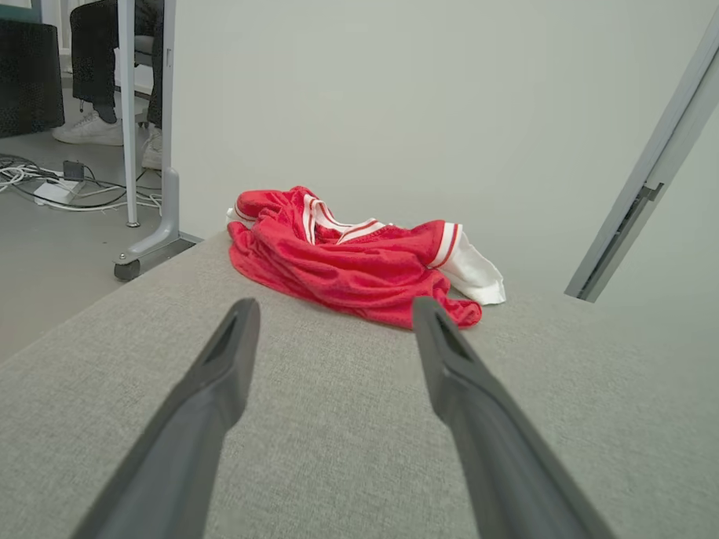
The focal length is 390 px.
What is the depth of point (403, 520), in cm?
19.3
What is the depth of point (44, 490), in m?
0.17
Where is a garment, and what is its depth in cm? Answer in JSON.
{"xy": [353, 260], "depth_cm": 33.0}
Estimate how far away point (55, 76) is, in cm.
173.5
